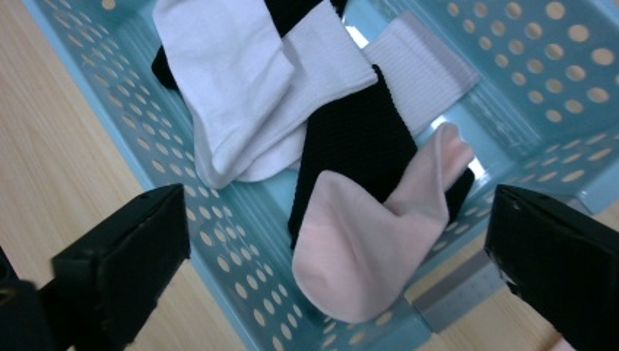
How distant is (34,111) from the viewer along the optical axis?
25.1 cm

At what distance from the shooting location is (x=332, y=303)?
0.511ft

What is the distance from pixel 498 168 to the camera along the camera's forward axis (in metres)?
0.206

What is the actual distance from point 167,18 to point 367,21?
14.8 centimetres

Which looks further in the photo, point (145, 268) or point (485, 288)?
point (485, 288)

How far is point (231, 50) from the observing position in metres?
0.219

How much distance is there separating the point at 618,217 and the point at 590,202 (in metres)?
0.112

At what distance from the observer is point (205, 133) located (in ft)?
0.678

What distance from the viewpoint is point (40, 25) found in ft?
0.530

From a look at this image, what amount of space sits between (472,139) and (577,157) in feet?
0.209

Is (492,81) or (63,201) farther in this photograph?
(63,201)

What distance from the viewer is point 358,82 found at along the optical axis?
7.74 inches

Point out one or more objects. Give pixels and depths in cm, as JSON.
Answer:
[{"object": "basket", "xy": [240, 249], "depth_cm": 18.1}, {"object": "pink sock", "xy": [365, 242], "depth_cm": 15.6}, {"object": "black sock", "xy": [358, 146], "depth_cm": 19.6}]

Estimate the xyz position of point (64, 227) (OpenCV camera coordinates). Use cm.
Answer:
(-18.4, 3.9, 23.7)

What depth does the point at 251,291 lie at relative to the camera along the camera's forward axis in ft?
0.518

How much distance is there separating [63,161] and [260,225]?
0.165 metres

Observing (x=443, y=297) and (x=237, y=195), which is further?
(x=237, y=195)

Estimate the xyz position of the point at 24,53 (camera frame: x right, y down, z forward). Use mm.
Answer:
(-233, -100, 259)
